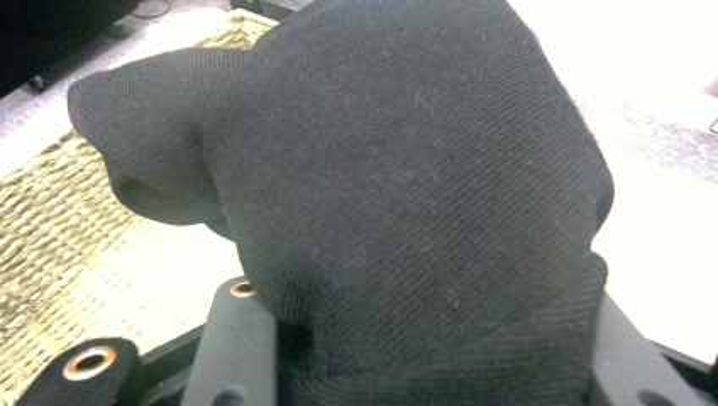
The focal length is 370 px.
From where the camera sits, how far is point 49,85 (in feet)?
4.676

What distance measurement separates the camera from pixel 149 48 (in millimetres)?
1547

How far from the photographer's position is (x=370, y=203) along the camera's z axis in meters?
0.063

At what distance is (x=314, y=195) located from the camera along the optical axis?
66 millimetres

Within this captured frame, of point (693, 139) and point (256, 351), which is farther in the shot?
point (693, 139)

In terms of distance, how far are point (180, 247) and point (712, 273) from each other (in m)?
0.497

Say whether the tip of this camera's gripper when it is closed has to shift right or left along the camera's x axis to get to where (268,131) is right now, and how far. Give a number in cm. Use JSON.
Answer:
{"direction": "left", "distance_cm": 2.6}

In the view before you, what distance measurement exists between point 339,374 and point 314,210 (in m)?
0.028

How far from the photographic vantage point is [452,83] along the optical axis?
6.5 cm

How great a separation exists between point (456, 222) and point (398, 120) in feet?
0.067

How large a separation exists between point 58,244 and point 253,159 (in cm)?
34.9

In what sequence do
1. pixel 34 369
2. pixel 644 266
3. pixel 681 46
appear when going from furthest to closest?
1. pixel 681 46
2. pixel 644 266
3. pixel 34 369

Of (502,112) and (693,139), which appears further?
(693,139)

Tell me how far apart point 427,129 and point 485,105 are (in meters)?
0.011

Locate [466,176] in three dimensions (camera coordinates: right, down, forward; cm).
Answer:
(1.8, -0.4, 6.1)

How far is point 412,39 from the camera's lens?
68 millimetres

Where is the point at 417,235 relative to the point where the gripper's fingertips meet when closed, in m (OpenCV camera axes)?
(0.001, -0.001, -0.052)

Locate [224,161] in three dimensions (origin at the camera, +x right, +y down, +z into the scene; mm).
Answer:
(-28, -9, 76)

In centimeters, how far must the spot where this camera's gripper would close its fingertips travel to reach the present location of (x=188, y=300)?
28.1

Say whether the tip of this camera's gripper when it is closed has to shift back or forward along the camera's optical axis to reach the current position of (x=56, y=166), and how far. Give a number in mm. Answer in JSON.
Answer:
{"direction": "forward", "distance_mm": 178}

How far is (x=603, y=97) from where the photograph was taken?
1327mm

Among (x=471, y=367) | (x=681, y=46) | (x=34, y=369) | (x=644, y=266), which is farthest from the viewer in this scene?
(x=681, y=46)

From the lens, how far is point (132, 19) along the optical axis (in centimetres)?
166.6

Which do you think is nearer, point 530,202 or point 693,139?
point 530,202

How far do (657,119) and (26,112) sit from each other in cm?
226.3

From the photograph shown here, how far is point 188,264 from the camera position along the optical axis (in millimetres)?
347

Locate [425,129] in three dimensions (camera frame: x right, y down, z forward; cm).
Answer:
(1.2, -1.3, 6.4)
